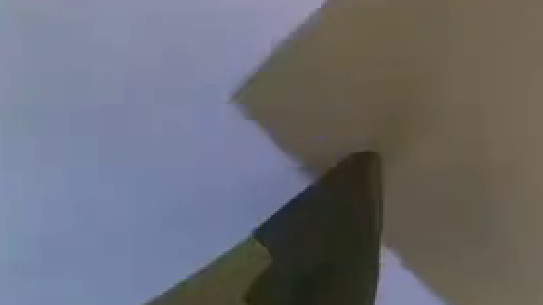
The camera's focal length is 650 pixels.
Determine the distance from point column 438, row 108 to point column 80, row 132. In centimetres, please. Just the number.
5.9
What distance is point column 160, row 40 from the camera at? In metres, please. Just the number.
0.106
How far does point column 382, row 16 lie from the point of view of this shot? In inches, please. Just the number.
4.4
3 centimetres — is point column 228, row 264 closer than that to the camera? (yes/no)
no
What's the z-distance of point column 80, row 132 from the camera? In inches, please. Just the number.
4.2
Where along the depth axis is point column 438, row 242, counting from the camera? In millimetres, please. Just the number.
118
